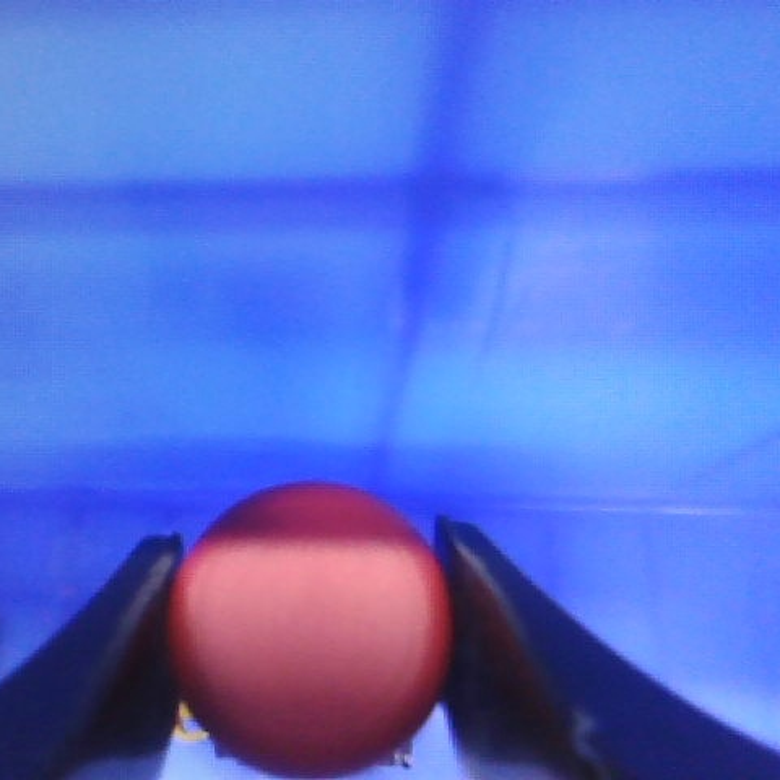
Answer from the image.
How far from the tips of my gripper is the red button near (311,624)? -> The gap is 2.1 cm.
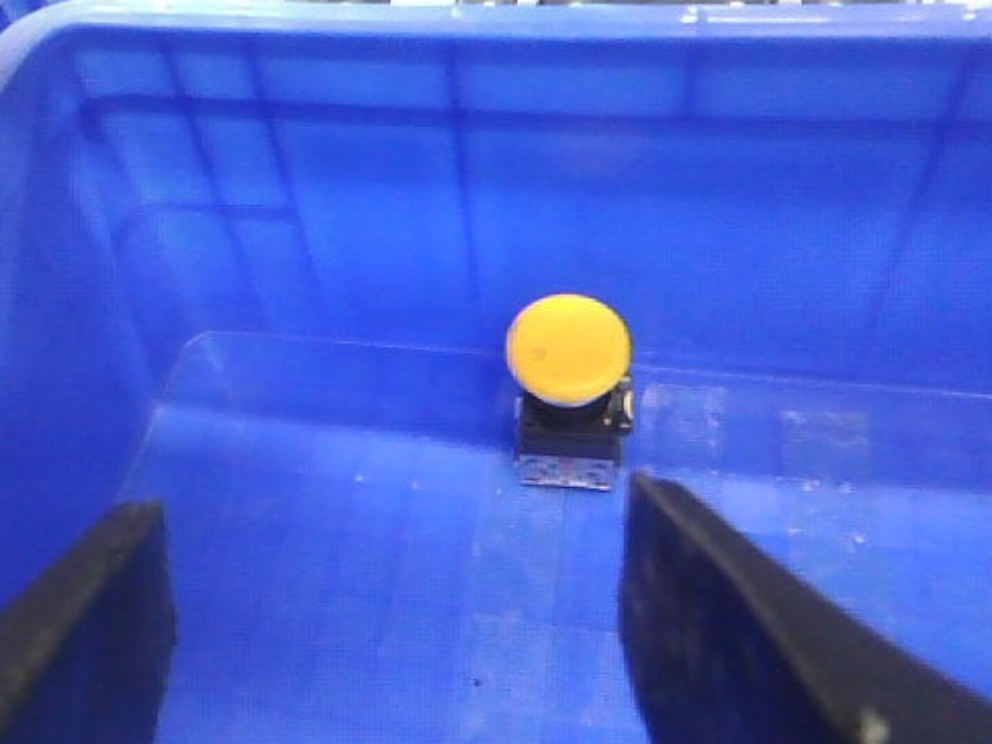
How far from the tips of my gripper is the lone yellow-capped push button near (565,346)? -> The gap is 19.4 cm.
